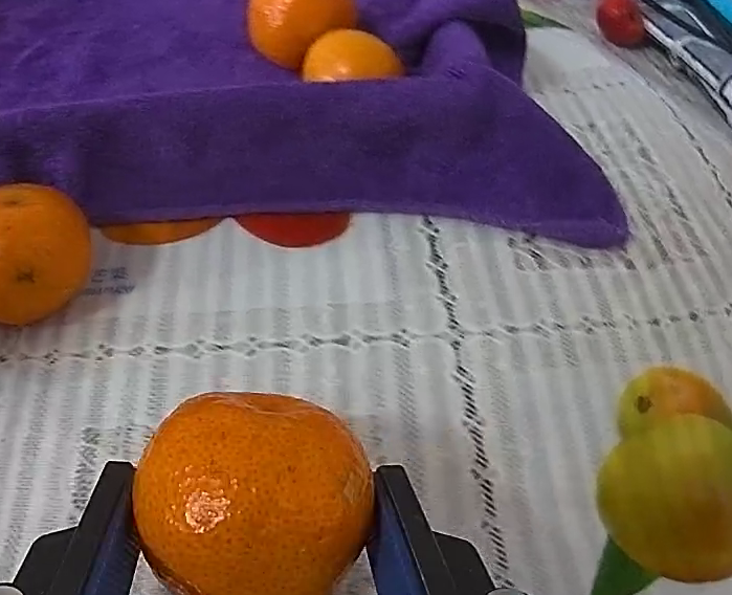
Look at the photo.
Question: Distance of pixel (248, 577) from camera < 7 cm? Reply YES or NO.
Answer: NO.

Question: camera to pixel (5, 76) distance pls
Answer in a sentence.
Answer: The range from the camera to pixel (5, 76) is 24.9 cm.

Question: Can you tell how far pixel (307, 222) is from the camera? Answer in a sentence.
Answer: Pixel (307, 222) has a depth from the camera of 19.9 cm.

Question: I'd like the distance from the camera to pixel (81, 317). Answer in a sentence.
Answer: Relative to the camera, pixel (81, 317) sits at a depth of 17.1 cm.

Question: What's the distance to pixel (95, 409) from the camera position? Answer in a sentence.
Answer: Relative to the camera, pixel (95, 409) sits at a depth of 15.2 cm.

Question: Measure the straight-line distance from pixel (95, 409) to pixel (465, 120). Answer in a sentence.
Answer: Measured point to point, pixel (95, 409) and pixel (465, 120) are 13.2 cm apart.

